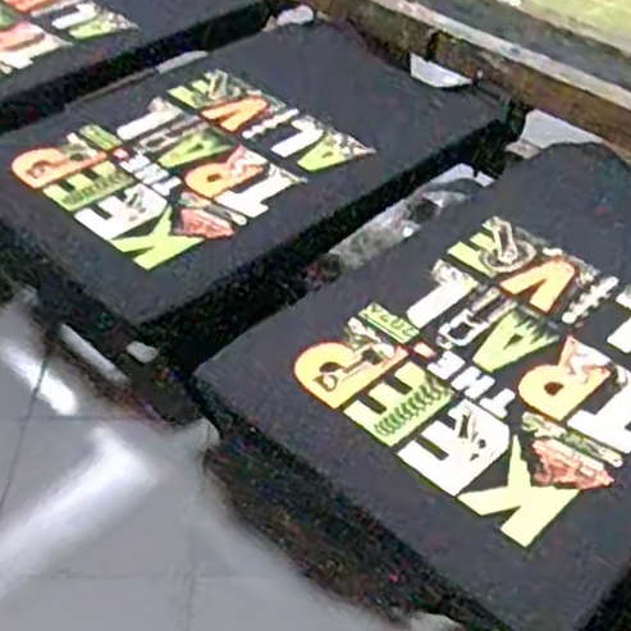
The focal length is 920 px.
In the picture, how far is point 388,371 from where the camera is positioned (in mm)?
868

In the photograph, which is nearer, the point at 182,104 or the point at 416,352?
the point at 416,352

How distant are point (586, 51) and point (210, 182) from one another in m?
0.585

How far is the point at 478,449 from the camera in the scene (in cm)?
79.6

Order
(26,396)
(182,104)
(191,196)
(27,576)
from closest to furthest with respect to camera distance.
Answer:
1. (191,196)
2. (182,104)
3. (27,576)
4. (26,396)

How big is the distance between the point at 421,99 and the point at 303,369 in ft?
1.972

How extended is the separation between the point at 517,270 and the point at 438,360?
0.172 metres

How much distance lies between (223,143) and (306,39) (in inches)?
13.30

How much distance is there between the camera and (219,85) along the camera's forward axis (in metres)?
1.273

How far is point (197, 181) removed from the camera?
1106mm

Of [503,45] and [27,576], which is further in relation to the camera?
[27,576]

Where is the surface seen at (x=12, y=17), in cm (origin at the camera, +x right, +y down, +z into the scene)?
(-45.9, -45.1, 141.4)

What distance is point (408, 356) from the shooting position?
883 millimetres

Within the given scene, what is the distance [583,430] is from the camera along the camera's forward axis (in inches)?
31.94

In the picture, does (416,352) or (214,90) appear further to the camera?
(214,90)

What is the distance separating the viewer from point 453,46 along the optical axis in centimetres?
134.2

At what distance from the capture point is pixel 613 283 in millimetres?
971

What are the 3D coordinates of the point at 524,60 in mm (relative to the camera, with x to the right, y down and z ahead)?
(297, -362, 1307)

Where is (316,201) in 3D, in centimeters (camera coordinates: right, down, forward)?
(0.2, -13.3, 107.9)

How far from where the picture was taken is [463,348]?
0.888m

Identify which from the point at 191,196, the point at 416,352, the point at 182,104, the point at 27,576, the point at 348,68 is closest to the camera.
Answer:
the point at 416,352

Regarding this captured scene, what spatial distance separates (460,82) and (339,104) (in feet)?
0.583

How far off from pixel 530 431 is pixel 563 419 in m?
0.036
